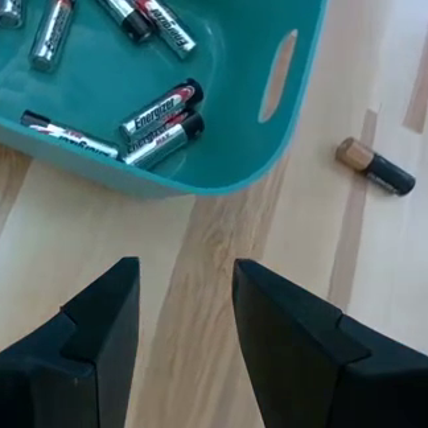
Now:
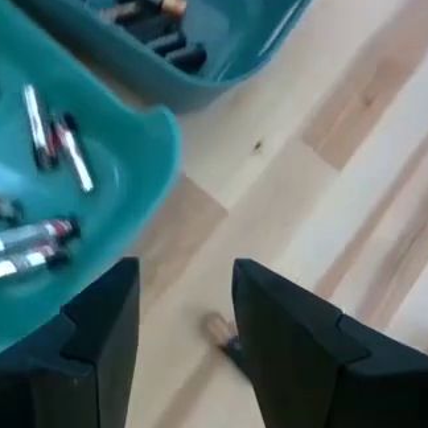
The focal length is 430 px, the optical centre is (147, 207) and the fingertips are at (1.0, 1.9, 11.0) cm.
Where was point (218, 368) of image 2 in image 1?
[365, 192]
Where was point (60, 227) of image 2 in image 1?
[184, 93]
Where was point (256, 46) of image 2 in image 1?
out of view
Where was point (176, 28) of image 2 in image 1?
out of view
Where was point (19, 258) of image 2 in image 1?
[158, 134]
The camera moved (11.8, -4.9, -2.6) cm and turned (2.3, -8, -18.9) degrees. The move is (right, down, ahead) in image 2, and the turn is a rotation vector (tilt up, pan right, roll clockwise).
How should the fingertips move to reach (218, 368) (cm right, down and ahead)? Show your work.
Same point in image 1: (365, 192)
Lens distortion: small
With the camera's turn undone = (365, 192) rotated by (-2.3, 8, 18.9) degrees = (436, 297)
Disparity in x = 436 - 218 = 218 px
Pixels from centre = 436 - 147 = 289 px
Depth = (focal length × move right - pixels from centre × move ahead) / disparity = (430 × 11.8 - 289 × (-2.6)) / 218 = (5074 - (-751.4)) / 218 = 5825.4 / 218 = 26.7 cm
Right of the camera = (x - centre x) × depth / focal length = (218 - 147) × 26.7 / 430 = 4.4 cm
Down from the camera = (y - centre y) × depth / focal length = (368 - 207) × 26.7 / 430 = 10.0 cm
From the fingertips = (right, down, depth) - fingertips = (4.4, 10.0, 26.7) - (1.0, 1.9, 11.0) = (3.4, 8.1, 15.7) cm
Is that point where the fingertips would close? no
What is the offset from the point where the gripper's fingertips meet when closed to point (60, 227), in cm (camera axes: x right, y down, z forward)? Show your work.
Same point in image 1: (184, 93)
Lens distortion: small
With the camera's turn undone = (184, 93) rotated by (-2.3, 8, 18.9) degrees = (277, 136)
Disparity in x = 277 - 60 = 217 px
Pixels from centre = 277 - 147 = 130 px
Depth = (focal length × move right - pixels from centre × move ahead) / disparity = (430 × 11.8 - 130 × (-2.6)) / 217 = (5074 - (-338)) / 217 = 5412 / 217 = 24.9 cm
Right of the camera = (x - centre x) × depth / focal length = (60 - 147) × 24.9 / 430 = -5.0 cm
Down from the camera = (y - centre y) × depth / focal length = (227 - 207) × 24.9 / 430 = 1.2 cm
From the fingertips = (right, down, depth) - fingertips = (-5.0, 1.2, 24.9) - (1.0, 1.9, 11.0) = (-6.0, -0.7, 13.9) cm
Is that point where the fingertips would close? no
